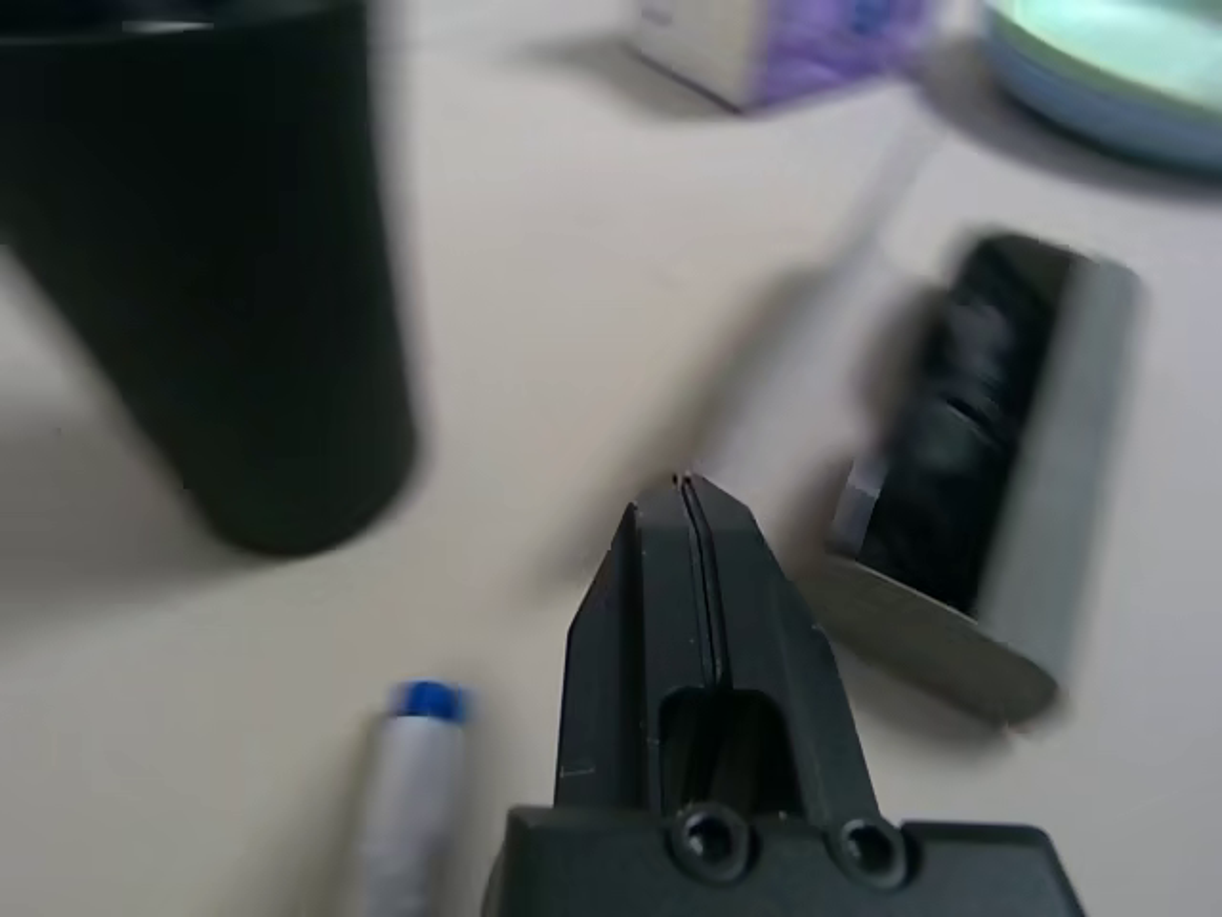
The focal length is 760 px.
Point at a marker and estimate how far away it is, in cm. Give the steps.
Position in the image: (417, 768)
Endpoints: (369, 793), (454, 808)
Size in the image = sqrt((454 - 369)^2 + (808 - 793)^2) = 86 px
Actual size ≈ 1.6 cm
Depth = focal length * actual size / size in the image = 760 * 1.6 / 86 = 14.1 cm
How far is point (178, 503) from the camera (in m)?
0.19
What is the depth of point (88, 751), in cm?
15.1
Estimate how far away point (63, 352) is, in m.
0.22
